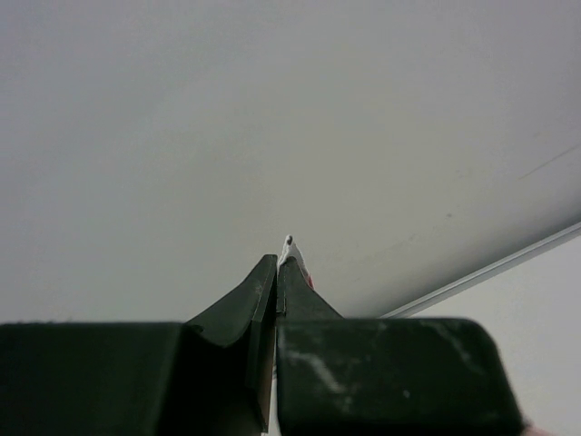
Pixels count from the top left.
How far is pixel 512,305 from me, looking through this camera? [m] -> ~0.609 m.
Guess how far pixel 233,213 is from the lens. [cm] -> ~54.0 cm.
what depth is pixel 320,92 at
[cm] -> ~45.1 cm.
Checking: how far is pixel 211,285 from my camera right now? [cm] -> ~62.1 cm.
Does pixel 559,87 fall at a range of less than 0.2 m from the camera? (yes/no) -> No.
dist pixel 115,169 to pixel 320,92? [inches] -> ~11.3 in.
